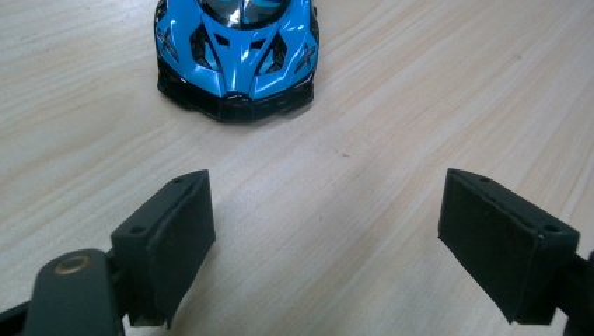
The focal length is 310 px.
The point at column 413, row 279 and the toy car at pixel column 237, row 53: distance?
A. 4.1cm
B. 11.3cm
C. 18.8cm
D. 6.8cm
B
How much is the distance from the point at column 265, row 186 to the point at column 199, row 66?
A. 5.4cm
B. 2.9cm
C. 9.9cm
A
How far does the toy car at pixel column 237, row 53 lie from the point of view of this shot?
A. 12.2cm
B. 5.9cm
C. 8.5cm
A
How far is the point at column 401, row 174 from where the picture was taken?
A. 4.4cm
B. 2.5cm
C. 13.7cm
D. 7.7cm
C
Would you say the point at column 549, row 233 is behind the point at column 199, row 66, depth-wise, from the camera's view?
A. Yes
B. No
B
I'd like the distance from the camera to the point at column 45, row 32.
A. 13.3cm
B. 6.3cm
A
